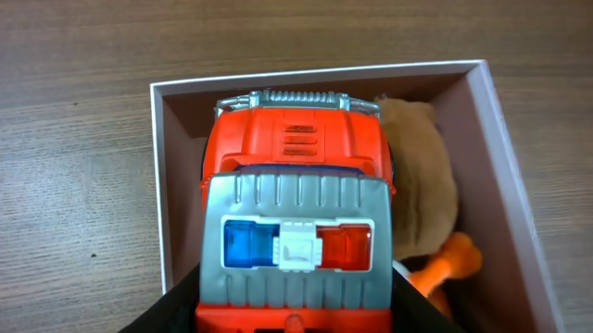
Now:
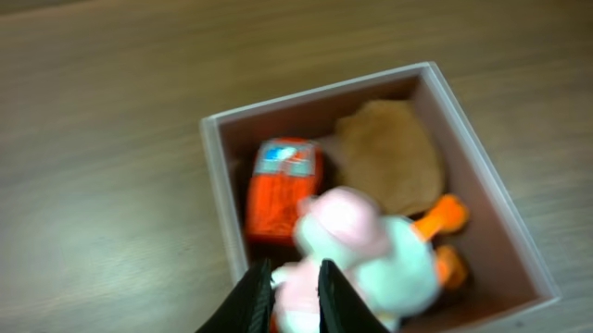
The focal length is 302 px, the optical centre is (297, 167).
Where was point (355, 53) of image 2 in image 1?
[368, 21]
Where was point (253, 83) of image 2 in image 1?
[231, 37]
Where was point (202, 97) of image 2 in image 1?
[160, 43]
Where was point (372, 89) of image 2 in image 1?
[388, 82]
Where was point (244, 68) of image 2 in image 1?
[222, 14]
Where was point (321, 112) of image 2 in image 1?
hidden
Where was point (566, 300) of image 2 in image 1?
out of view
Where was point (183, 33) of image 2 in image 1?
out of view
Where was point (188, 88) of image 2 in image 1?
[142, 26]
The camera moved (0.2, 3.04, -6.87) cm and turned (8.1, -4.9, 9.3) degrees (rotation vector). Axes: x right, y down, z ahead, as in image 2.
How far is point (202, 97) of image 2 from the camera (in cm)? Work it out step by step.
Match in image 1: (160, 43)
Lens distortion: small
With the camera's turn undone = (160, 43) rotated by (-8.1, 4.9, -9.3) degrees = (181, 113)
Parallax in x = 181 - 202 = -21 px
Pixels from centre = 181 - 297 = -116 px
Depth = (focal length * move right - pixels from centre * move ahead) / parallax = (302 * 0.2 - (-116) * (-6.87)) / (-21) = (60.4 - 796.92) / (-21) = -736.52 / (-21) = 35.1 cm
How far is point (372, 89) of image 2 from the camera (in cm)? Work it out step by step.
Match in image 1: (388, 82)
Lens distortion: small
With the camera's turn undone = (388, 82) rotated by (-8.1, 4.9, -9.3) degrees = (402, 109)
Parallax in x = 402 - 372 = 30 px
Pixels from centre = 402 - 297 = 105 px
Depth = (focal length * move right - pixels from centre * move ahead) / parallax = (302 * 0.2 - 105 * (-6.87)) / 30 = (60.4 - (-721.35)) / 30 = 781.75 / 30 = 26.1 cm
